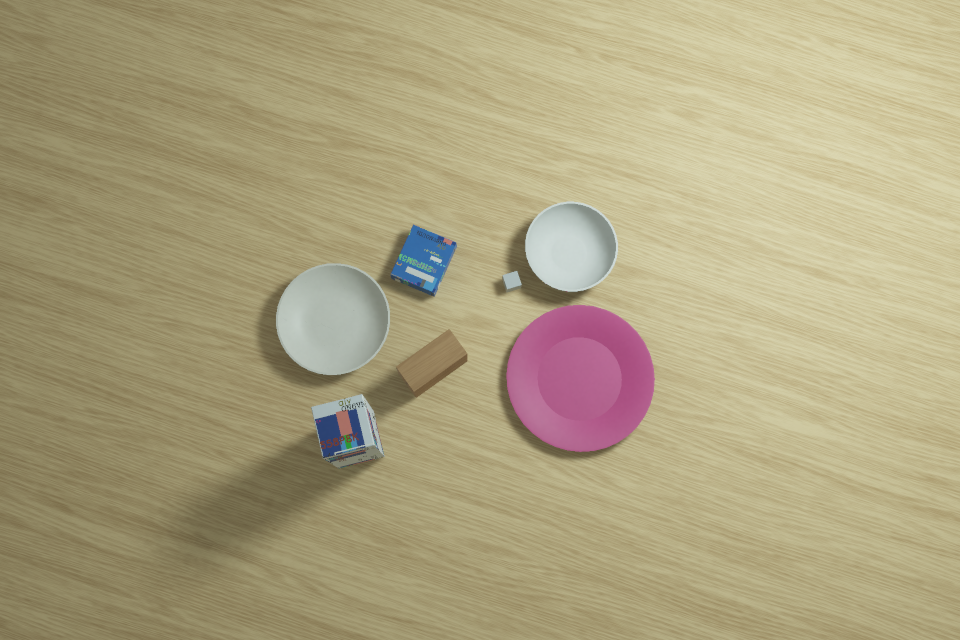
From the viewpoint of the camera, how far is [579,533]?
1621 mm

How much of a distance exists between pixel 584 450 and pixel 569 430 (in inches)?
1.46

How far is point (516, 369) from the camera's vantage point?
1.652 meters

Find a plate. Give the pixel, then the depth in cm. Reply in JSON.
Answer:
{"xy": [580, 378], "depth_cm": 166.2}

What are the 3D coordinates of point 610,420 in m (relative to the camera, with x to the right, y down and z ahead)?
(0.191, 0.147, 1.645)

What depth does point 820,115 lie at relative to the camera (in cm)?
175.3

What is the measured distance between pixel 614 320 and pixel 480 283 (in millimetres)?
209

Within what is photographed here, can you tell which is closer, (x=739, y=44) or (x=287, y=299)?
(x=287, y=299)

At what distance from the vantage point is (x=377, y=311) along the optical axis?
166.7 cm

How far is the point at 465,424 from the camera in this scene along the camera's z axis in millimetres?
1650

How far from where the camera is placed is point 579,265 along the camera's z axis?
169.6 cm

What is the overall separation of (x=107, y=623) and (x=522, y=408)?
66.4cm

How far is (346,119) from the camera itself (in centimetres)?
174.2

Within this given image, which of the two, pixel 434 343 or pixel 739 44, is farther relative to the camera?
pixel 739 44

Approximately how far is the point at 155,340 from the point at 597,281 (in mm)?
663

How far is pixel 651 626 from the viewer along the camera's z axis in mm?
1596

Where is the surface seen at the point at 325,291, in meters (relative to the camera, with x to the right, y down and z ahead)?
(-0.232, -0.043, 1.681)

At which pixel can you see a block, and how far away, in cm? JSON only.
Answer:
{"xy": [432, 363], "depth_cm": 159.8}
